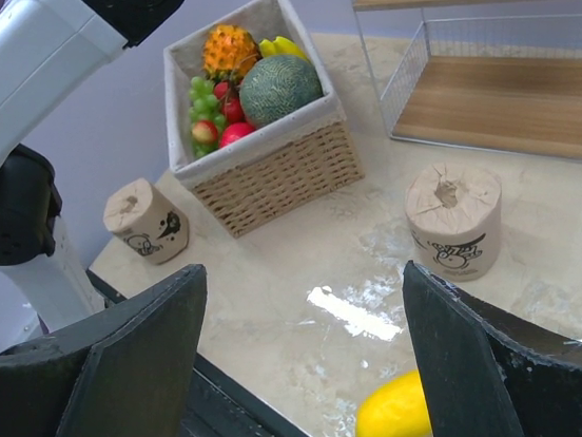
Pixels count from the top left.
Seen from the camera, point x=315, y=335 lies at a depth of 564 millimetres.
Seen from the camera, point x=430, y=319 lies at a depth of 115 millimetres.
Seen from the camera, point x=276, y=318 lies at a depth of 603 millimetres.
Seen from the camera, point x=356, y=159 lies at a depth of 640 millimetres.
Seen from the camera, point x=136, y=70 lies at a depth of 816 millimetres.
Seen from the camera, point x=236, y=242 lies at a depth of 709 millimetres.
